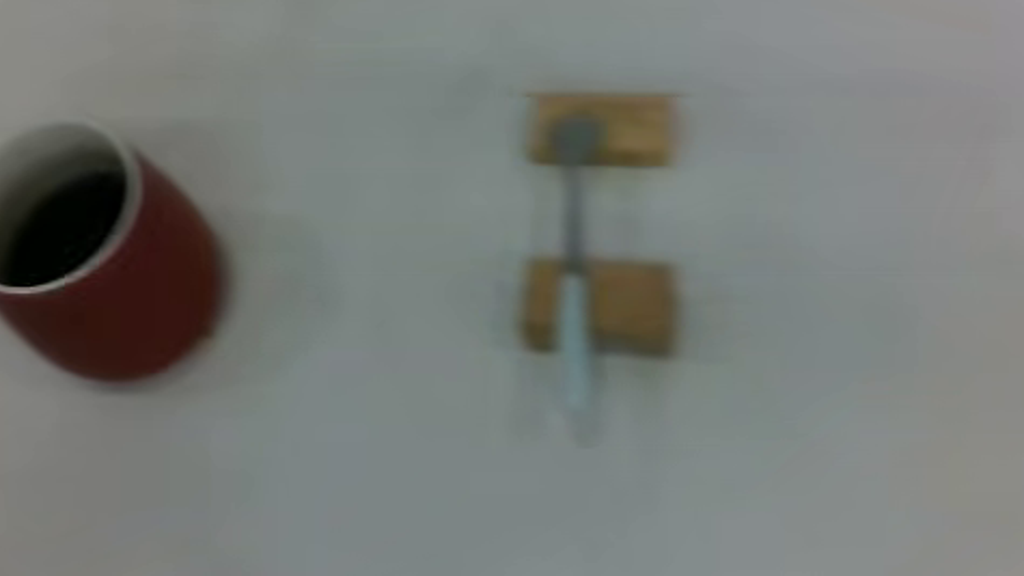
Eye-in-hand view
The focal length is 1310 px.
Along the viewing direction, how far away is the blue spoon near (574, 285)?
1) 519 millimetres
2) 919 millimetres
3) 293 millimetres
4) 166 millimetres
1
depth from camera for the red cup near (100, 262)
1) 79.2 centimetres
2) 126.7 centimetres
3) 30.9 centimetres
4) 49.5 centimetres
4
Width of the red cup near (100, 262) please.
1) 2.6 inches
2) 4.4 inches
2
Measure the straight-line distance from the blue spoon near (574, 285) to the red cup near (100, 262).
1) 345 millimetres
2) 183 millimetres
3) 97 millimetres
2
